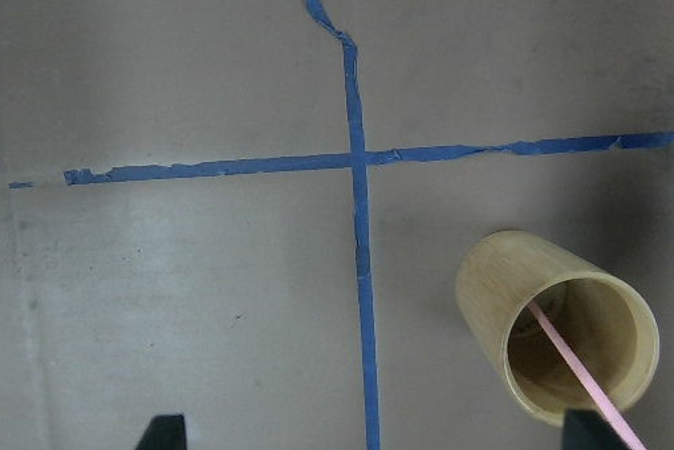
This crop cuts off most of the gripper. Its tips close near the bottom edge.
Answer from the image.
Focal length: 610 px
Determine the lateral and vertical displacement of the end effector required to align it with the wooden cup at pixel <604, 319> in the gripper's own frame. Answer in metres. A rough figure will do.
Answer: 0.15 metres right, then 0.03 metres down
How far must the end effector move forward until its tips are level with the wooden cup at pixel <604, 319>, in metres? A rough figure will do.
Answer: 0.20 metres
